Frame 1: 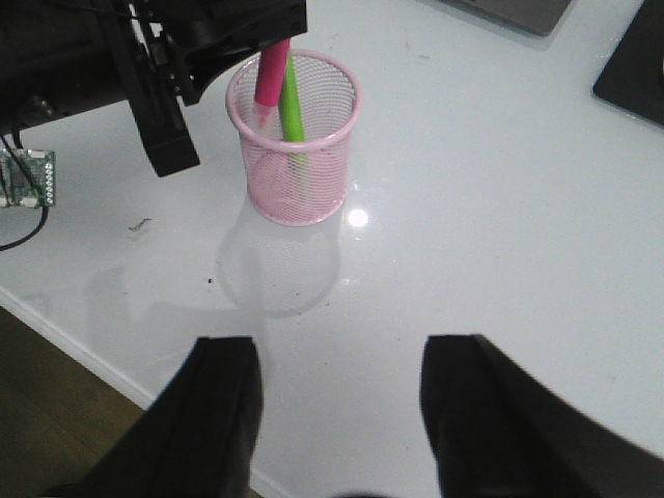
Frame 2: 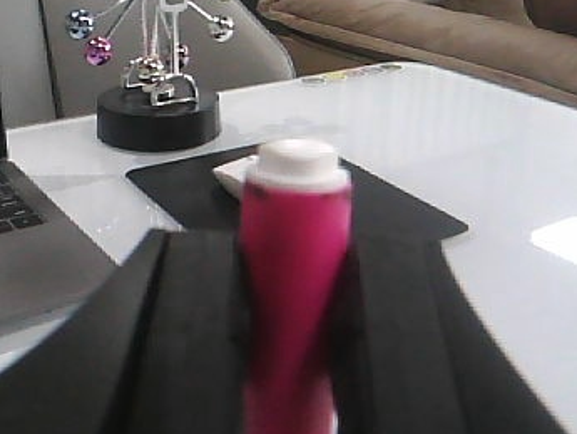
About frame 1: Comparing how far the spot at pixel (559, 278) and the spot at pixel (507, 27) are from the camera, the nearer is the spot at pixel (559, 278).
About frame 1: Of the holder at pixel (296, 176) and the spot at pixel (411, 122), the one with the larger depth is the spot at pixel (411, 122).
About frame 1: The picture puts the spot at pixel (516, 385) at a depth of 9.0 centimeters.
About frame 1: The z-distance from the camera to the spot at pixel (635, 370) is 35.0 centimeters.
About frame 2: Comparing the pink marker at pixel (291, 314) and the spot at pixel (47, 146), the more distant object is the spot at pixel (47, 146).
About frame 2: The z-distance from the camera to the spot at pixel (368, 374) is 8.7 centimeters.
